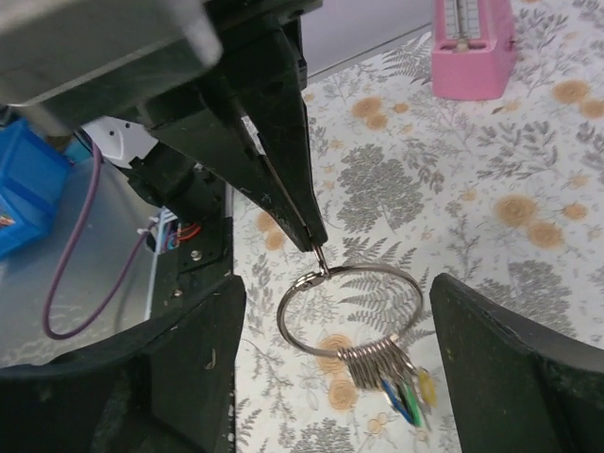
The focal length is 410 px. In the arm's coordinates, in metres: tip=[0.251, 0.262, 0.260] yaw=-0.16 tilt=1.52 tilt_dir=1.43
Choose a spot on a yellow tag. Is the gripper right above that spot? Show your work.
Yellow tag: pixel (431, 395)
Spot straight below the gripper: (337, 281)
Gap right in the picture ≈ -0.011 m, after correcting for the viewing angle (in raw pixels, the point is right of the landing spot)
Gap up in the picture ≈ 0.022 m, after correcting for the viewing angle (in raw pixels, the point is below the landing spot)
Picture right, in the arm's axes = (cos(yaw), sin(yaw)) = (cos(-0.16), sin(-0.16)) = (0.987, -0.159)
Picture up, in the arm's axes = (-sin(yaw), cos(yaw)) = (0.159, 0.987)
Move = gap right · picture right + gap up · picture up = -0.011 · (0.987, -0.159) + 0.022 · (0.159, 0.987) = (-0.007, 0.023) m
New position = tip + move = (0.251, 0.262) + (-0.007, 0.023) = (0.244, 0.285) m
Distance to move = √((-0.007)² + 0.023²) = 0.024 m
Lined up (within 0.02 m)? 0.024 ≥ 0.02, so no
